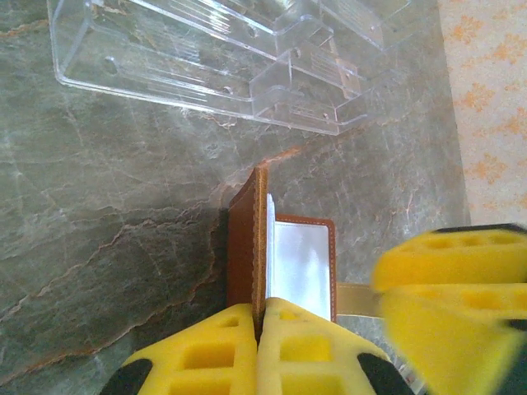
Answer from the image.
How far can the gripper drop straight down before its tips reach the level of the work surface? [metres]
The tips are 0.057 m up.
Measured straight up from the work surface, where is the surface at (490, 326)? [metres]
It's 0.106 m up.
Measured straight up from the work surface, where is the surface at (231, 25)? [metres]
Its height is 0.000 m.
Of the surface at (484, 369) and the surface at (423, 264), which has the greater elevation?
It's the surface at (484, 369).
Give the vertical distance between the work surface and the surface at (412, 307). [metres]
It's 0.084 m up.
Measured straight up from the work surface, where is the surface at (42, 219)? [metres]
It's 0.000 m up.
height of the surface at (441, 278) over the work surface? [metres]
Its height is 0.084 m.
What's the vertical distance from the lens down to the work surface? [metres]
The camera is at 0.124 m.
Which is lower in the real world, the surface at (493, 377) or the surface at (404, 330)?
The surface at (404, 330) is lower.
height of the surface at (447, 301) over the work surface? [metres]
Its height is 0.094 m.
